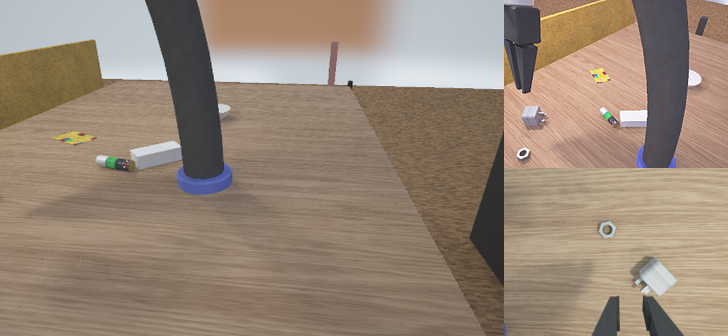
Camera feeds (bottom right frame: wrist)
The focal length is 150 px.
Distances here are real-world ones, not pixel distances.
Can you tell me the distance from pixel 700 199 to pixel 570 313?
0.300 m

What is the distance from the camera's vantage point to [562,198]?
267 millimetres

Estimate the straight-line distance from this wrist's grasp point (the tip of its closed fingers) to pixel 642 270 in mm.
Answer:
123

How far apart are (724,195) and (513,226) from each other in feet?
1.186

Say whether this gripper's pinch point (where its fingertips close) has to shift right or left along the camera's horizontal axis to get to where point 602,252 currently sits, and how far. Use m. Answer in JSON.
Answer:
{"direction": "left", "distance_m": 0.036}

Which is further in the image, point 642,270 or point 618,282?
point 618,282

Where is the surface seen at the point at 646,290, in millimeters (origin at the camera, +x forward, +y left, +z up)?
(256, -50, -65)

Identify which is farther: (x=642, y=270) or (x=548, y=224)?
(x=548, y=224)

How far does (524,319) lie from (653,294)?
24.9 cm

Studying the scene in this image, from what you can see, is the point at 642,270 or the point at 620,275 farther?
the point at 620,275

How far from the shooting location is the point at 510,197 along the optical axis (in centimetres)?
27.5

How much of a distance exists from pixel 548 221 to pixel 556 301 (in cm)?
14.6

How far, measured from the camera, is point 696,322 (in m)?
0.268

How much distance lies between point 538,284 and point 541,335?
102 millimetres

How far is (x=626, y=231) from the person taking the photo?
0.863ft

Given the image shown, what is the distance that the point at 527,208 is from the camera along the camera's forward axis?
274 mm

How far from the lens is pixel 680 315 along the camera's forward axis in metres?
0.269

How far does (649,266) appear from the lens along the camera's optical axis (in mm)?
233

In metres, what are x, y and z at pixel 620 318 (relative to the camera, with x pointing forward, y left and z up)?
(0.279, -0.008, -0.120)

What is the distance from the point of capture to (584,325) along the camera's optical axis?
28.7 cm

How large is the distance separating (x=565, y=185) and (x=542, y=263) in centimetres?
14.6

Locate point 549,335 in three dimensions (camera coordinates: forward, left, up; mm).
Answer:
(295, 128, -160)

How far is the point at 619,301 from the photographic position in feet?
0.906

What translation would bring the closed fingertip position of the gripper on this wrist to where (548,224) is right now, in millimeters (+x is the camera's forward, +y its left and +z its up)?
(151, 132, 89)
